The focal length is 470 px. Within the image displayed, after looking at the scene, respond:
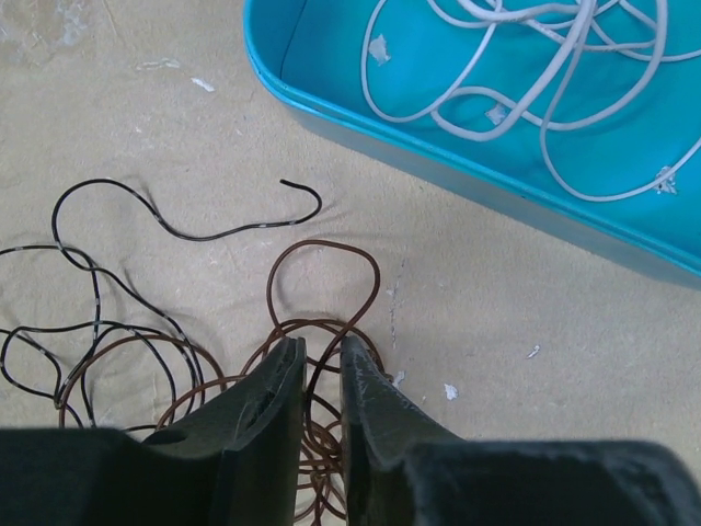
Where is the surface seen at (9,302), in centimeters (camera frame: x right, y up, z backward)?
(-14.6, -1.7, -19.8)

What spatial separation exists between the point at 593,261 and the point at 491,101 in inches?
2.88

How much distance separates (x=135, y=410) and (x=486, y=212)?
0.17 m

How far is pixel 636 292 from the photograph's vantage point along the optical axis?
0.602 ft

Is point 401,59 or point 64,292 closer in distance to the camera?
point 401,59

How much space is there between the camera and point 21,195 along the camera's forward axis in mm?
192

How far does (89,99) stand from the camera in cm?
18.6

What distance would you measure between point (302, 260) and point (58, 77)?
122 millimetres

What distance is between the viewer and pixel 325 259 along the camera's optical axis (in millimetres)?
189

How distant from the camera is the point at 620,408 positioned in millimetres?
189

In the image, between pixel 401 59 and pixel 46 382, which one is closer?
pixel 401 59

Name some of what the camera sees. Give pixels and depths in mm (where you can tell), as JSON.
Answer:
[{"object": "worktop", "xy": [532, 318], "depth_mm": 187}, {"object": "brown cable", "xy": [324, 243]}]

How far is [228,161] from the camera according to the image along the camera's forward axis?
18.6 cm

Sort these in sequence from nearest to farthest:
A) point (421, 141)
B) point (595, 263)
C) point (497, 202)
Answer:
point (421, 141) → point (497, 202) → point (595, 263)

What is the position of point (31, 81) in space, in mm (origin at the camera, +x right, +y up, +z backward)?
(-128, 73, -186)

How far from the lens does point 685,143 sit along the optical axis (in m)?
0.17

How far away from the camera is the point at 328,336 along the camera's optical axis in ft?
0.63

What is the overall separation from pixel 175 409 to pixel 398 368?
9.6 cm
